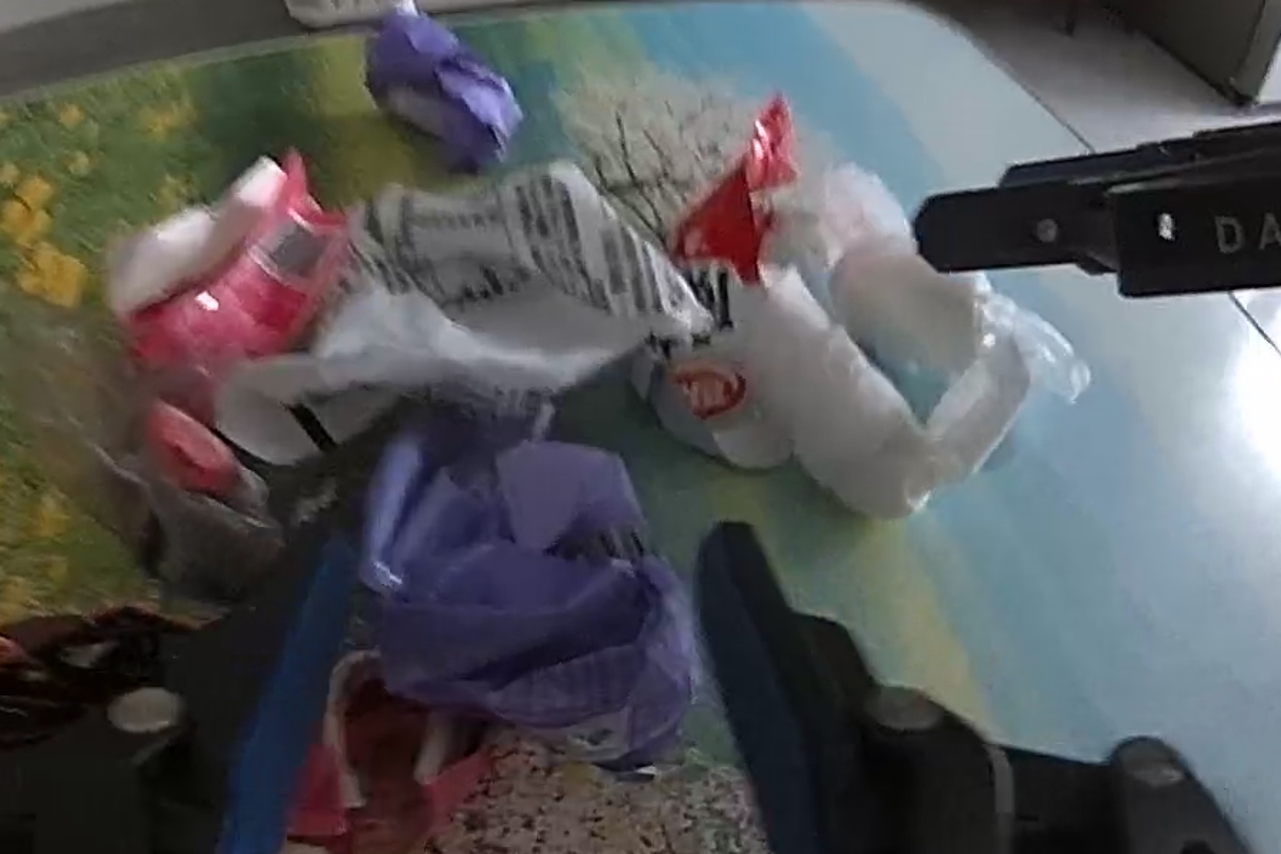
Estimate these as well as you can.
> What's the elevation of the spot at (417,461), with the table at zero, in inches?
1.0
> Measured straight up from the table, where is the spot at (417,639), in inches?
1.9
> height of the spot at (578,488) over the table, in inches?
2.2
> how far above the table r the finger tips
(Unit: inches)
2.0
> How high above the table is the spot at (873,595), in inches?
0.0
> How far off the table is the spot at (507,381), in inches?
1.3
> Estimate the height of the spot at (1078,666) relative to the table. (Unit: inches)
0.0
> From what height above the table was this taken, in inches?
6.6
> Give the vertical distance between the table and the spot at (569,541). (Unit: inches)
2.0
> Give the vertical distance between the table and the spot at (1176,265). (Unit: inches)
3.6
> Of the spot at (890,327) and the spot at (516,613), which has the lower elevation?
spot at (890,327)
